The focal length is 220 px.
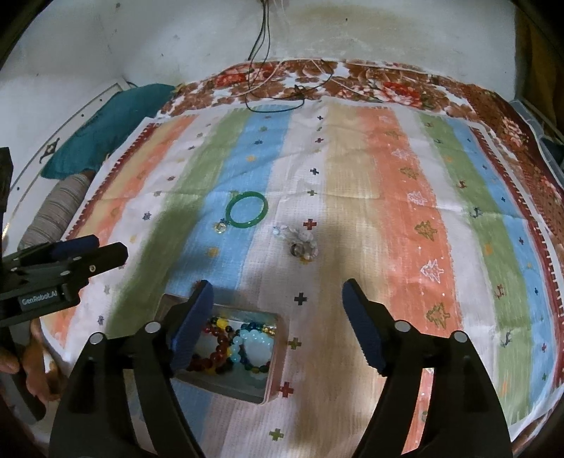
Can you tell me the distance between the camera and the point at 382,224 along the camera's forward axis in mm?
308

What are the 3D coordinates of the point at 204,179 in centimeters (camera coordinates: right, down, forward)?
(-16.4, -10.7, 43.1)

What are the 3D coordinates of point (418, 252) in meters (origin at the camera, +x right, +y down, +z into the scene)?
(0.203, 0.033, 0.274)

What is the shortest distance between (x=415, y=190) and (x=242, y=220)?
1.034 feet

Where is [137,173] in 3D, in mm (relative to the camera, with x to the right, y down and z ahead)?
(-409, -163, 504)

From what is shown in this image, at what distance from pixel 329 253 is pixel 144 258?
31.1cm

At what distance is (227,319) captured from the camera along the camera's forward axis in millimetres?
257

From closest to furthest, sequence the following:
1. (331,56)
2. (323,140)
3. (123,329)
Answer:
1. (123,329)
2. (323,140)
3. (331,56)

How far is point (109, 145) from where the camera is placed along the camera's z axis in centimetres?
58.1

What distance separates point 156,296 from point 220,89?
0.828 m

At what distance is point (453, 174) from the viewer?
358mm

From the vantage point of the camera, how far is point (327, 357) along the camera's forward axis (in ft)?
0.702

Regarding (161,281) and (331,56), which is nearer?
(161,281)

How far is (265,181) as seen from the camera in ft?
1.299

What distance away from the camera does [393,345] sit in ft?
0.224

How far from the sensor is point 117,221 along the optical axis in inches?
15.69

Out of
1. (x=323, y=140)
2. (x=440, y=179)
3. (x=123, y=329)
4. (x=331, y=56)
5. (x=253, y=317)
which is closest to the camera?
(x=253, y=317)

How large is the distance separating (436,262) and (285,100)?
63.8 centimetres

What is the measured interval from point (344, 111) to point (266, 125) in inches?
8.93

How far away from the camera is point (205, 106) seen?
27.05 inches

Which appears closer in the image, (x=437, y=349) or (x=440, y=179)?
(x=437, y=349)

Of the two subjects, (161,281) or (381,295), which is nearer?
(381,295)

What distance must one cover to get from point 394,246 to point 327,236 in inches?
4.00
